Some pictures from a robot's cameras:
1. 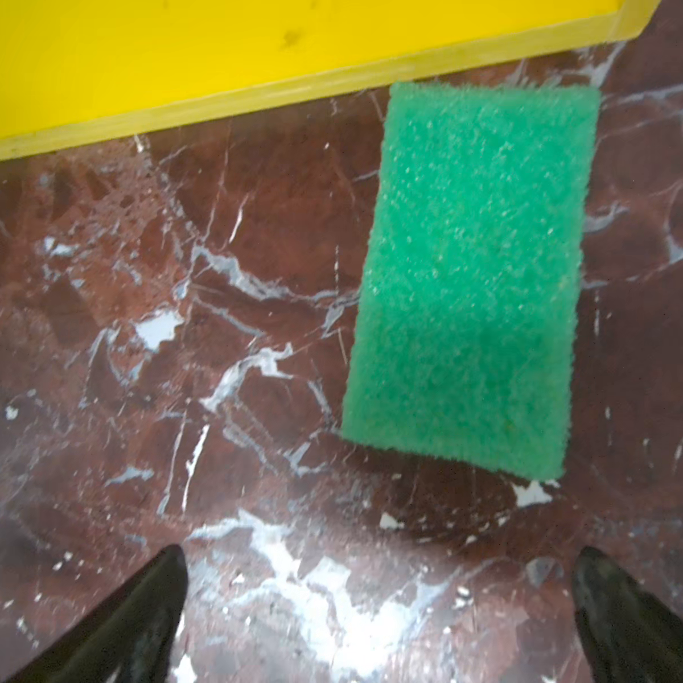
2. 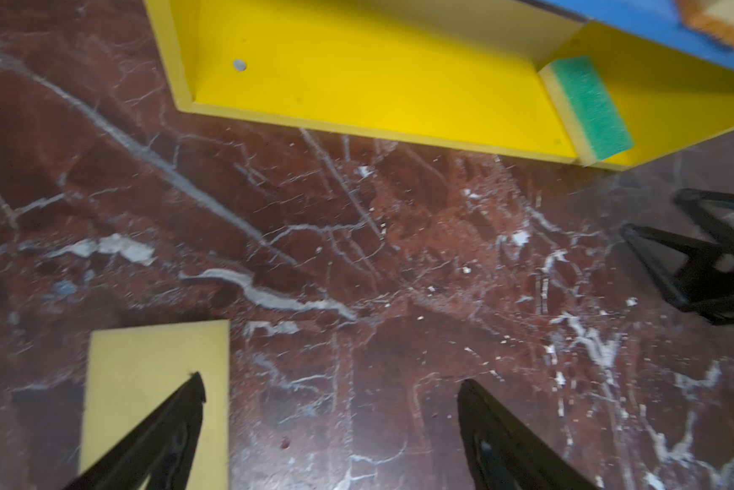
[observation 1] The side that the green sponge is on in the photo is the right.
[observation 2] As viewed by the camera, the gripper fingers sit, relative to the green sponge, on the left.
